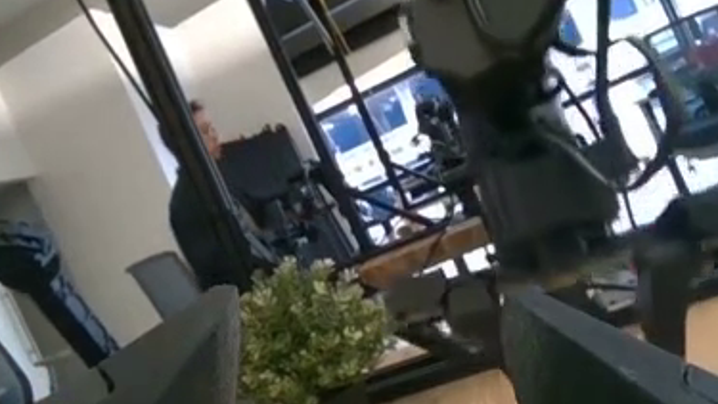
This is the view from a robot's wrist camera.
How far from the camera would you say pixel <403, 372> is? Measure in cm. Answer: Approximately 79.8 centimeters.
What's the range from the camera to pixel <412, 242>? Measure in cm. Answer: Depth: 191.9 centimeters.
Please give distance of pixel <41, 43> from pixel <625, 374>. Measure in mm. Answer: They're about 4663 millimeters apart.
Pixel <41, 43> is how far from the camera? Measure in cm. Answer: Estimated at 406.1 centimeters.
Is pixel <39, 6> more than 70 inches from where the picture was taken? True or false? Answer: True
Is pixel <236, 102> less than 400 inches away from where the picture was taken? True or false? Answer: True
